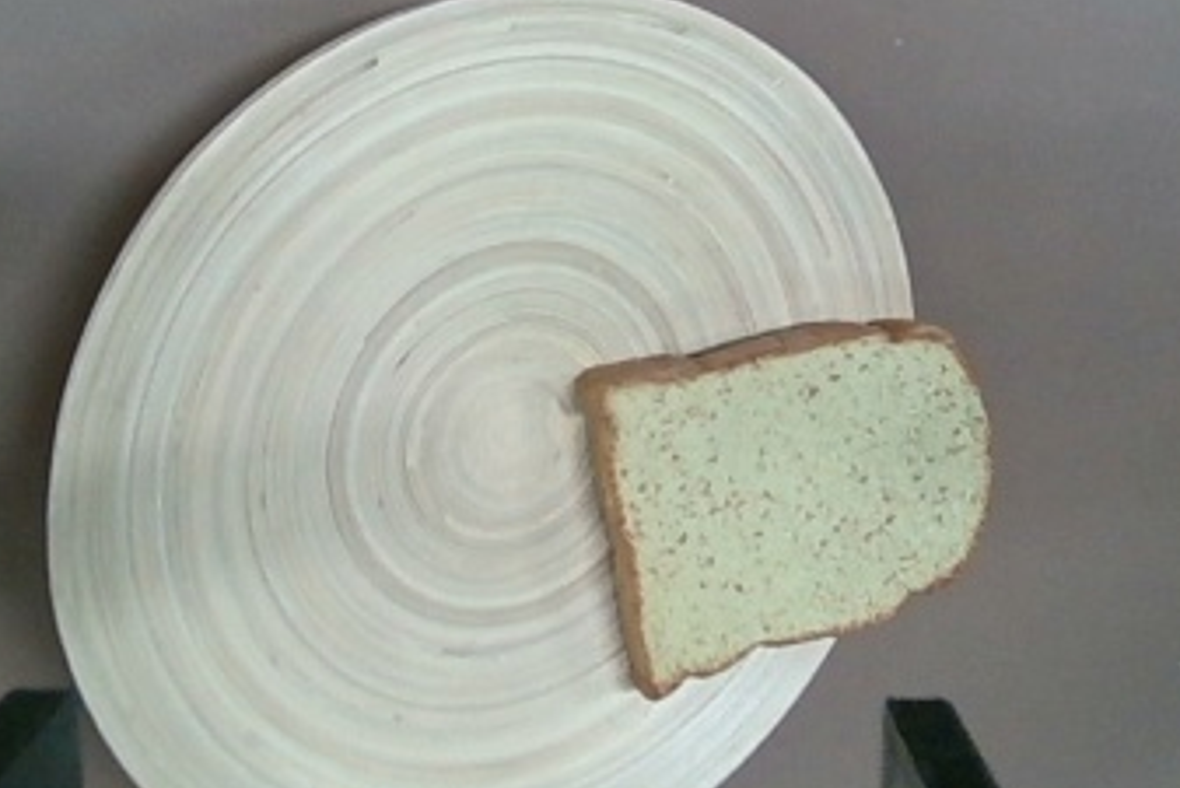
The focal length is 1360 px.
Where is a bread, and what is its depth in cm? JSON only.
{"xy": [789, 474], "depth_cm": 47.0}
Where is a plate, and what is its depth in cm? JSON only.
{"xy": [330, 544], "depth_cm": 42.5}
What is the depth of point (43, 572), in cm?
39.3
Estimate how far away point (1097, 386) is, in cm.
60.0
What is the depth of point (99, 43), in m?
0.37
